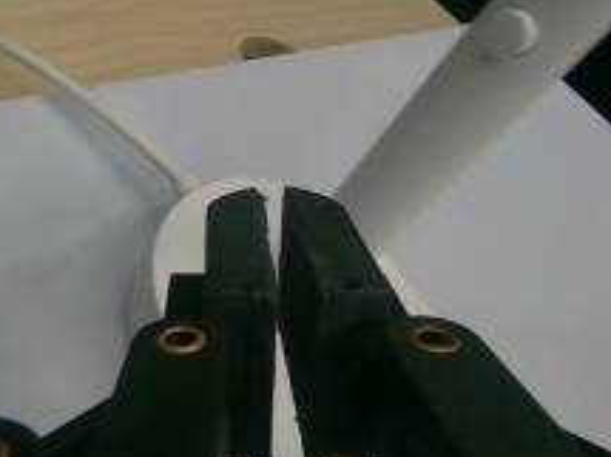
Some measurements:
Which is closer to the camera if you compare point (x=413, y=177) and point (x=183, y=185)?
point (x=413, y=177)

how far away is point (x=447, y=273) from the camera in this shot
around 304 millimeters

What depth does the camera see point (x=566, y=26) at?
around 125 millimeters

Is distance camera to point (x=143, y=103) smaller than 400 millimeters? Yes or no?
yes

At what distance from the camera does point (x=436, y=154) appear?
around 150 millimeters

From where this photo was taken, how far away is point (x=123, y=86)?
around 271 millimeters

